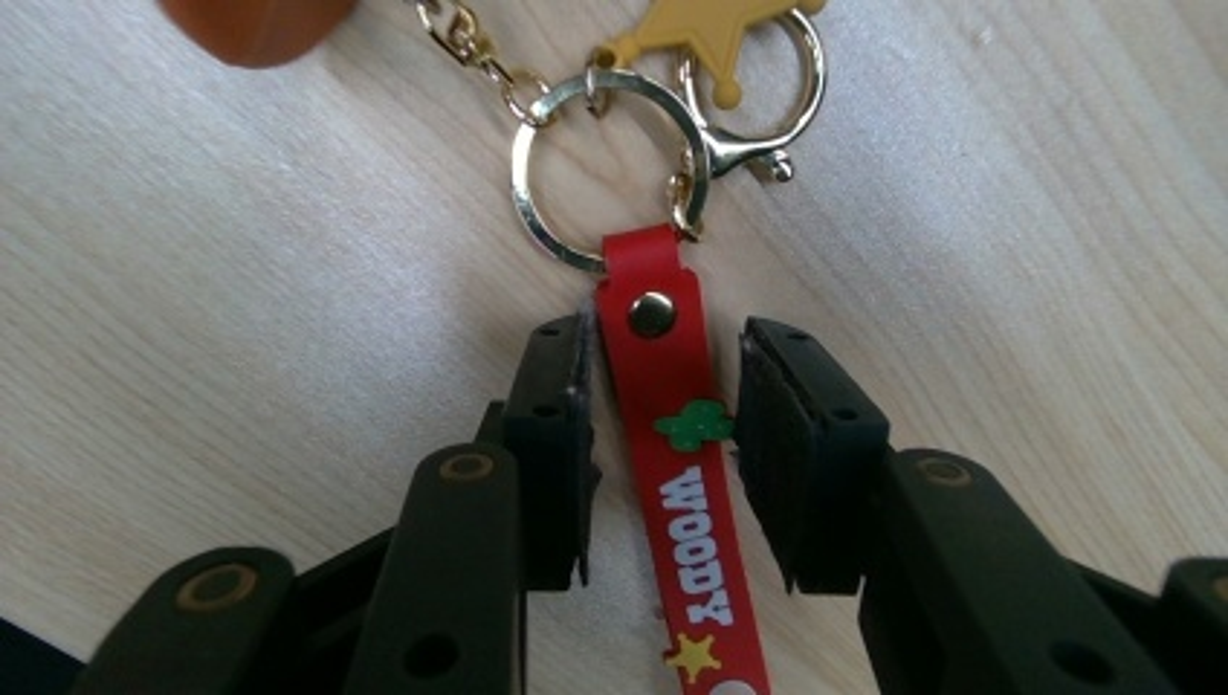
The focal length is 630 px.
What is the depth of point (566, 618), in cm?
13.2
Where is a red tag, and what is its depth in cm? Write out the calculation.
Pixel: (650, 305)
Edges: (636, 475), (721, 458)
Size in the image = √((721 − 636)² + (475 − 458)²) = 87 px
Actual size ≈ 1.6 cm
Depth = focal length × actual size / size in the image = 630 × 1.6 / 87 = 11.6 cm
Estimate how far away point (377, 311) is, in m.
0.11
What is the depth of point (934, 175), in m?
0.11
